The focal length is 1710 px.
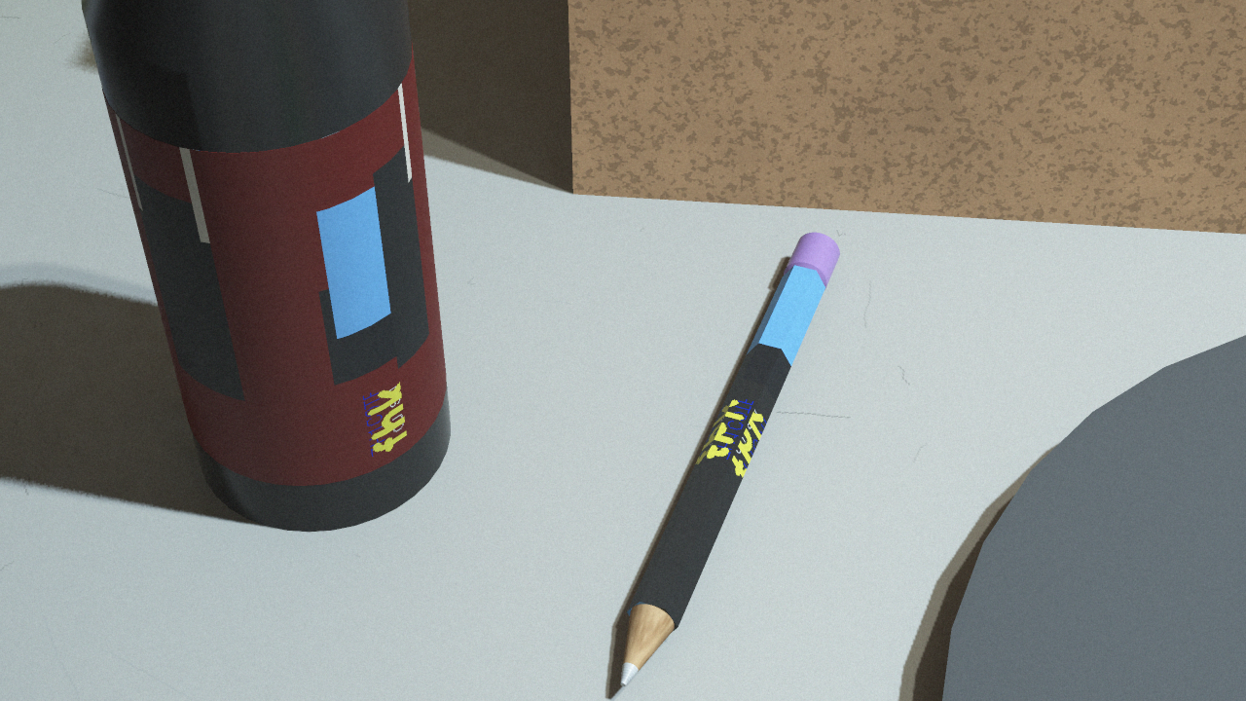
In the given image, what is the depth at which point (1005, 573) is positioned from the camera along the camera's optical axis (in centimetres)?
34.1

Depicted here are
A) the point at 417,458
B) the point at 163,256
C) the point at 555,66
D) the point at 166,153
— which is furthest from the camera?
the point at 555,66

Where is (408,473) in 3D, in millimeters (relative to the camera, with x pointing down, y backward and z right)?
(27, -369, -46)

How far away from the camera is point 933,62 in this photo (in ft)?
1.347

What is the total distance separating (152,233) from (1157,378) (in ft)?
0.711

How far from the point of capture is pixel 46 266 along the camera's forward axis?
42.9 cm

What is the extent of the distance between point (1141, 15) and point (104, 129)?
0.273 metres

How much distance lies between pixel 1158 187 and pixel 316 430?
22.1 centimetres

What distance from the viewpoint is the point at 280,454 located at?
350 mm

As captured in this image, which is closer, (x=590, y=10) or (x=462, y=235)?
(x=590, y=10)

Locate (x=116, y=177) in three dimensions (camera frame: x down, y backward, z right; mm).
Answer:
(-46, -454, -135)

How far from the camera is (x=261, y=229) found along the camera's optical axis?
308 millimetres

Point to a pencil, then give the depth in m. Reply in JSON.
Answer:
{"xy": [726, 453], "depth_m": 0.370}

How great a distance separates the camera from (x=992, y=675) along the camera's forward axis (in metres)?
0.324

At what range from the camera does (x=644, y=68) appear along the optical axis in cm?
42.0

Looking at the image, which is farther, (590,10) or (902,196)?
(902,196)

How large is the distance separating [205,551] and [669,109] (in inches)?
6.19

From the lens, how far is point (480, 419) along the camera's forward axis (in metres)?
0.391
